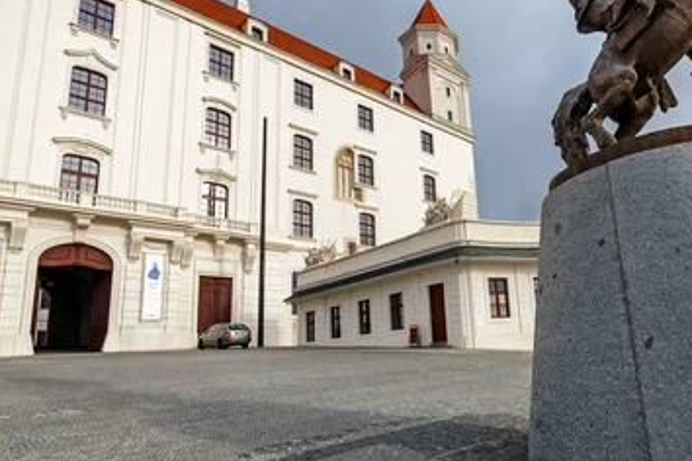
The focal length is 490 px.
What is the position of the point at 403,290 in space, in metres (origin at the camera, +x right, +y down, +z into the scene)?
(2.65, 2.55, 21.36)

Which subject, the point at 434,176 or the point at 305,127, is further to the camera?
the point at 434,176

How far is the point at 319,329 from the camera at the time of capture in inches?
1059

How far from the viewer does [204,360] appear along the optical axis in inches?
534

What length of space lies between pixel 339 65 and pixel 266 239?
17.5 metres

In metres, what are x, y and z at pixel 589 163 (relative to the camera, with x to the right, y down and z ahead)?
(1.50, -0.42, 2.80)

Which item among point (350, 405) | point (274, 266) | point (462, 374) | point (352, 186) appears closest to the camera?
point (350, 405)

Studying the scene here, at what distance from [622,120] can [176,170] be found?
2745 cm

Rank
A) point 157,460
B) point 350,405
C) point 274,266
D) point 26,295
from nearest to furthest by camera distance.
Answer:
point 157,460, point 350,405, point 26,295, point 274,266

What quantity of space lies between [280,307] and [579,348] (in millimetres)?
27451

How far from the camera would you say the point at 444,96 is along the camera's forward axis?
1735 inches

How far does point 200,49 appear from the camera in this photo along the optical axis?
31282 mm

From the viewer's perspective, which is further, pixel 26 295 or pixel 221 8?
pixel 221 8

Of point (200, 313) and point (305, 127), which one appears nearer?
point (200, 313)

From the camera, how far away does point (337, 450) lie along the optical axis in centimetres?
350

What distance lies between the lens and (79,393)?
23.1 ft

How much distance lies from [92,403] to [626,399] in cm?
564

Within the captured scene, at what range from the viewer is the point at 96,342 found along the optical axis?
24.4 metres

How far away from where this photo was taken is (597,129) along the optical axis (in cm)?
346

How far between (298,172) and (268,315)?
950cm

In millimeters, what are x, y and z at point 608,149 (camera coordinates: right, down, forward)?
(1549, -478, 2653)

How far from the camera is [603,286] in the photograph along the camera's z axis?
2.51 m

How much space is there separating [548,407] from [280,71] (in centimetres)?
3404
